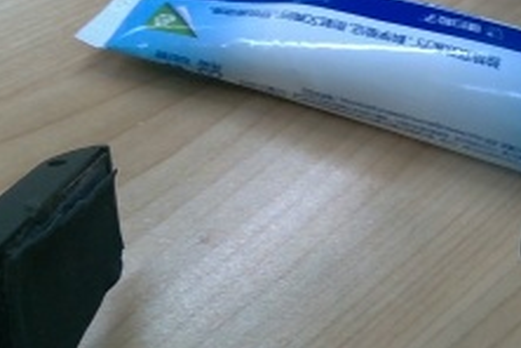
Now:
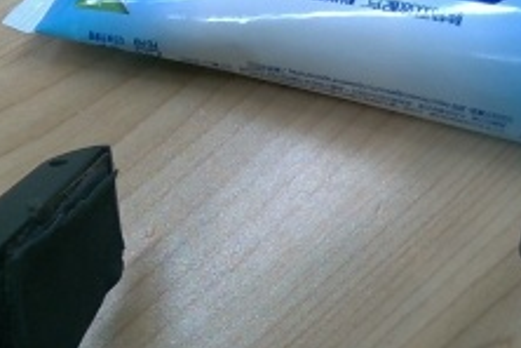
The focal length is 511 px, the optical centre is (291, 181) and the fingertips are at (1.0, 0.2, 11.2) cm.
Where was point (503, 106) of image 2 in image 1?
out of view
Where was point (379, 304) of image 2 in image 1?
[417, 316]
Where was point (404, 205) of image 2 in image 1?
[438, 228]
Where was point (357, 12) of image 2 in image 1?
[406, 49]
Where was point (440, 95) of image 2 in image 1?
[475, 129]
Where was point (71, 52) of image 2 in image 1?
[132, 69]
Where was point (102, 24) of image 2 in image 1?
[169, 44]
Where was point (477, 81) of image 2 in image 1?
[509, 118]
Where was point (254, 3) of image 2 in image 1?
[314, 35]
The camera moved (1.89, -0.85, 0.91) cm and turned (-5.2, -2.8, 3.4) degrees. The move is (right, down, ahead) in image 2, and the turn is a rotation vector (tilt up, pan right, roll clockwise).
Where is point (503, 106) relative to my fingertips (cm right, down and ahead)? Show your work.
Same point in image 1: out of view, so can't triangulate
Depth ≈ 12.1 cm
Right of the camera = (x - centre x) · depth / focal length = (503 - 291) · 12.1 / 511 = 5.0 cm
Down from the camera = (y - centre y) · depth / focal length = (106 - 181) · 12.1 / 511 = -1.8 cm
From the fingertips = (right, down, depth) - fingertips = (5.0, -1.8, 12.1) - (1.0, 0.2, 11.2) = (4.0, -2.0, 0.9) cm
Between the fingers? maybe
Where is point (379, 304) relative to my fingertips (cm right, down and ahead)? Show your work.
Same point in image 1: (417, 316)
Lens distortion: small
Corrected for the turn = (417, 316) rotated by (5.2, 2.8, -3.4) degrees = (448, 261)
Shift in x = 448 - 379 = 69 px
Pixels from centre = 448 - 291 = 157 px
Depth = (focal length · move right - pixels from centre · move ahead) / shift = (511 · 1.89 - 157 · 0.91) / 69 = (965.79 - 142.87) / 69 = 822.92 / 69 = 11.9 cm
Right of the camera = (x - centre x) · depth / focal length = (379 - 291) · 11.9 / 511 = 2.0 cm
Down from the camera = (y - centre y) · depth / focal length = (304 - 181) · 11.9 / 511 = 2.9 cm
From the fingertips = (right, down, depth) - fingertips = (2.0, 2.9, 11.9) - (1.0, 0.2, 11.2) = (1.0, 2.7, 0.7) cm
Between the fingers? no
